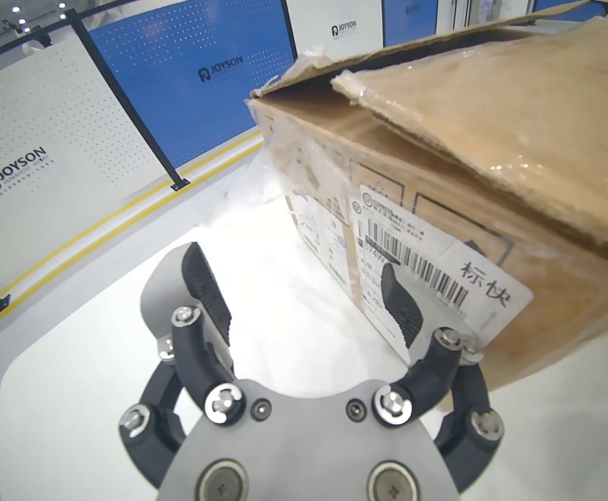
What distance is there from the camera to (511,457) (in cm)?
12.9

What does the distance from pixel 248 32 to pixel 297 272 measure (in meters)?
2.27

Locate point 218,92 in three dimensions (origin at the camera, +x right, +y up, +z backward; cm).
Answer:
(-71.7, 124.7, -173.2)

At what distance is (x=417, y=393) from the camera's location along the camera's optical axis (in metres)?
0.06

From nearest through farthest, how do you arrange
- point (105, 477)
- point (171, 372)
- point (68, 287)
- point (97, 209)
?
point (171, 372) < point (105, 477) < point (68, 287) < point (97, 209)

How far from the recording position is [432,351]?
0.07m

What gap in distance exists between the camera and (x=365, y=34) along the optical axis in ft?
7.68

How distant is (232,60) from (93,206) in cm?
149.2

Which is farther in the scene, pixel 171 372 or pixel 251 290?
pixel 251 290

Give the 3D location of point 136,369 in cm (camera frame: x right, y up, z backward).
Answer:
(-17.7, -12.2, -22.1)

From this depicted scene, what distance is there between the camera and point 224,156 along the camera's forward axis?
193.9 centimetres

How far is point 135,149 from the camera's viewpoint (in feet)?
5.04

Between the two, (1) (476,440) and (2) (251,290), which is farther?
(2) (251,290)

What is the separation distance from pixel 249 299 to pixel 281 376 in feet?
0.29

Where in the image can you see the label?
(441, 271)

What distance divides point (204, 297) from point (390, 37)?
3.72 m

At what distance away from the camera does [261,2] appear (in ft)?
5.29

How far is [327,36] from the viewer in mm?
2092
